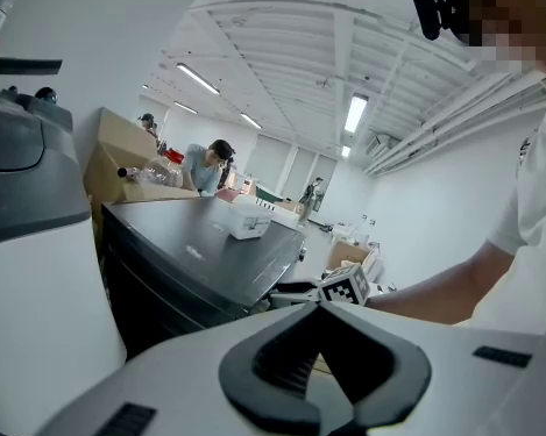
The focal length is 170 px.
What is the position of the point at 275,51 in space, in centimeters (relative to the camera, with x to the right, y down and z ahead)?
(-9.2, -226.6, 187.6)

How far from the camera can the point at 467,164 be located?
1.049 meters

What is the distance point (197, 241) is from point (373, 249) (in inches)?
116.10

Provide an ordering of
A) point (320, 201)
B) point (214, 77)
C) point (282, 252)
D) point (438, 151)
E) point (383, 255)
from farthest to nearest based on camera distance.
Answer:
point (320, 201)
point (214, 77)
point (383, 255)
point (438, 151)
point (282, 252)

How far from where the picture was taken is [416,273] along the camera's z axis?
1491mm

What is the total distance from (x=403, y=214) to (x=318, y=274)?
1.755 m

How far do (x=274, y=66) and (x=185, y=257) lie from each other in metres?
2.965

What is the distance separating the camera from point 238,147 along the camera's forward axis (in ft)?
16.348

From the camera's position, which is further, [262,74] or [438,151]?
[262,74]

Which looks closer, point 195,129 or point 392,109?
point 392,109

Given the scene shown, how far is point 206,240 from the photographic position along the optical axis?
19.11 inches

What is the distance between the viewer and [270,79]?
274.4cm

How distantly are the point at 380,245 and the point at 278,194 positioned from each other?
292.3cm

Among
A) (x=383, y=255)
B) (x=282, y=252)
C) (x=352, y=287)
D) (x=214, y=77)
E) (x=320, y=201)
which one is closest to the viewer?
(x=352, y=287)

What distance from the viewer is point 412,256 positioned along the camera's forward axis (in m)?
1.689

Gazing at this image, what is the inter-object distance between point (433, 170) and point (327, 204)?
2829 millimetres

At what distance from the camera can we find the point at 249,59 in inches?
90.12

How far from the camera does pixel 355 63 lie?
4.731ft

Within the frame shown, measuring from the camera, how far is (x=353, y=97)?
1.633 metres

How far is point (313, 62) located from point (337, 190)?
307.4cm

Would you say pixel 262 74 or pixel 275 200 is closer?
pixel 262 74

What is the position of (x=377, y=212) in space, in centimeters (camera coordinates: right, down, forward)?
(249.7, -12.9, 372.5)

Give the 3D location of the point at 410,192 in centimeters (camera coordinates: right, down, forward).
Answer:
(224.2, -42.1, 231.7)
